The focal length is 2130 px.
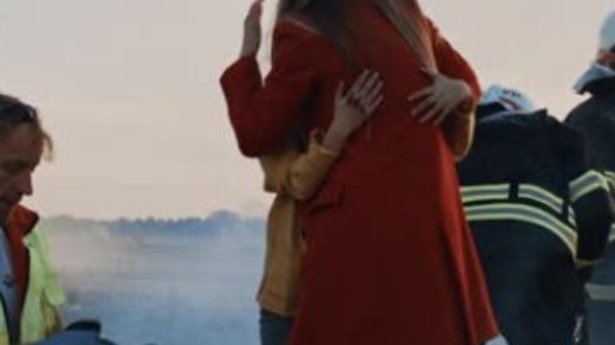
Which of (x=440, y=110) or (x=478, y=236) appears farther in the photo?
(x=478, y=236)

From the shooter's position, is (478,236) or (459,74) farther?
(478,236)

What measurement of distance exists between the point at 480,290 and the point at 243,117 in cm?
70

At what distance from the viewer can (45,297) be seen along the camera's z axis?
455 cm

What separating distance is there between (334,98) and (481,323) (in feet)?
2.11

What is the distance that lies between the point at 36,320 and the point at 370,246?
2.73 feet

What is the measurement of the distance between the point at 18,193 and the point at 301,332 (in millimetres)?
904

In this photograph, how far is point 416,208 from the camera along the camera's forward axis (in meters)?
4.90

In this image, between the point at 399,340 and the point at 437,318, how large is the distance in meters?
0.10

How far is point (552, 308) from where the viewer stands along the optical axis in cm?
631

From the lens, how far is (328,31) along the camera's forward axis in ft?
16.4

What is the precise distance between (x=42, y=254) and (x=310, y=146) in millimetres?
760

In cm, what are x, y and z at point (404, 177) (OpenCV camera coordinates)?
(22, 1, 493)

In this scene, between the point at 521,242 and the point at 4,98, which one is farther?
the point at 521,242

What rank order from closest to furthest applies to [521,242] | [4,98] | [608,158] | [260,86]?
1. [4,98]
2. [260,86]
3. [521,242]
4. [608,158]

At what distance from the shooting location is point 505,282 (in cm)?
628

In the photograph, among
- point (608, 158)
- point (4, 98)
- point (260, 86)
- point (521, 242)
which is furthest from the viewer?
point (608, 158)

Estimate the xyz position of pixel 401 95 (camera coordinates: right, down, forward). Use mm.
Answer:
(219, -181, 4992)

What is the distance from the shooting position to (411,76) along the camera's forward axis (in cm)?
501

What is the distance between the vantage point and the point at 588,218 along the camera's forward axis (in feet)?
20.7

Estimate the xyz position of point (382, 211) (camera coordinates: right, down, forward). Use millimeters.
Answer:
(171, 90, 4884)

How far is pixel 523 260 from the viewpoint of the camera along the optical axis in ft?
20.5

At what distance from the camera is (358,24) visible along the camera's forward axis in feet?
16.5
